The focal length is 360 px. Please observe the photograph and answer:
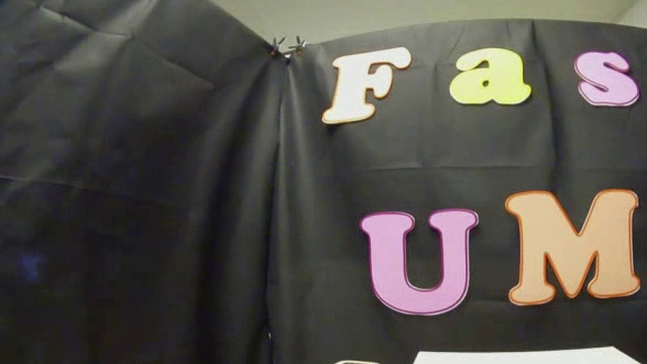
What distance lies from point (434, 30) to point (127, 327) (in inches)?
48.59

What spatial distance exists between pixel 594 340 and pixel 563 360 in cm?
29.6

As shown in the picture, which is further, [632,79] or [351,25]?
[351,25]

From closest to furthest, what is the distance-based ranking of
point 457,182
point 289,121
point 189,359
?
point 189,359, point 457,182, point 289,121

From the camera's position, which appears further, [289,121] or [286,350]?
[289,121]

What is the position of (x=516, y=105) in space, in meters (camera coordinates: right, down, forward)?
(0.505, -0.267, 0.849)

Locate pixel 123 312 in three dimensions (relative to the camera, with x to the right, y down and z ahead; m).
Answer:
(-0.420, 0.253, 0.580)

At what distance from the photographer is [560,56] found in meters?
0.825

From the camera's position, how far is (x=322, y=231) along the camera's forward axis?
3.186ft

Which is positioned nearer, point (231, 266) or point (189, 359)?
point (189, 359)

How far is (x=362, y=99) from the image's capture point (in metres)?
1.050

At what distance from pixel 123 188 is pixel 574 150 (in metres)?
1.051

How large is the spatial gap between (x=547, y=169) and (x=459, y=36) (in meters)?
0.577

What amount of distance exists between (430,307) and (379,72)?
2.628 ft

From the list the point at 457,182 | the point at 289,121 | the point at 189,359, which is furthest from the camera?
the point at 289,121

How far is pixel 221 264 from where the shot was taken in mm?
896

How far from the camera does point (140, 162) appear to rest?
0.690 meters

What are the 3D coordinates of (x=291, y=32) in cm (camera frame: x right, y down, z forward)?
(-17.5, -70.8, 135.4)

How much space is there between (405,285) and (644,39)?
3.964ft

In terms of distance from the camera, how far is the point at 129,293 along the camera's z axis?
0.606 meters

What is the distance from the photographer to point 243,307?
3.011 ft

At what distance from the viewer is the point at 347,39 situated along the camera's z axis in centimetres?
115.4

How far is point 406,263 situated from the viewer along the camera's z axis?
84.6cm
